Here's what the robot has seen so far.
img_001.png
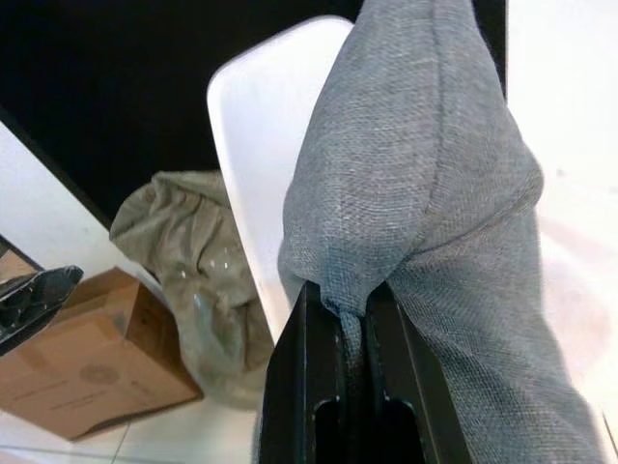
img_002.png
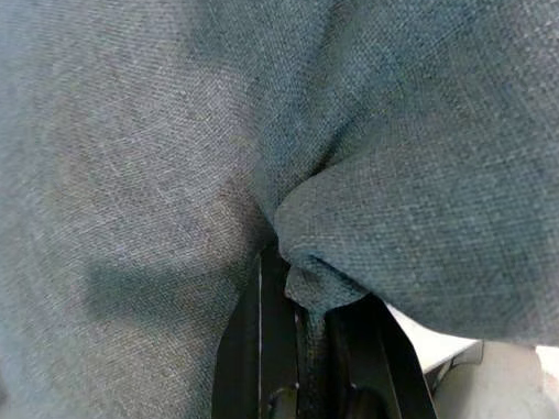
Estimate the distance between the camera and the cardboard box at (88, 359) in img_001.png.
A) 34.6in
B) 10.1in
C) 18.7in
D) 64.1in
A
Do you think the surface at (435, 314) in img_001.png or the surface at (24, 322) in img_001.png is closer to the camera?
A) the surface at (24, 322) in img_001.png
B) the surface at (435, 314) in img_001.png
B
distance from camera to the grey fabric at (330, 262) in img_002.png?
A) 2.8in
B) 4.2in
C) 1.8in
A
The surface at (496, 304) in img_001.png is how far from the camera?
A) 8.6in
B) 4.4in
B
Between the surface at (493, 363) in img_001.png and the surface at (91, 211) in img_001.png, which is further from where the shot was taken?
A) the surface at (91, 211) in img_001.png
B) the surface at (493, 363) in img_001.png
A
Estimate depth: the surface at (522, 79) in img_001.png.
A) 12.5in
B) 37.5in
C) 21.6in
C
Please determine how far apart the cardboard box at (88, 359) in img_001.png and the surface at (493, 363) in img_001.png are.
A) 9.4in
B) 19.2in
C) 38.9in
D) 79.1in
C
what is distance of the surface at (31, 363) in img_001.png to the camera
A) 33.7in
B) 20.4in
A
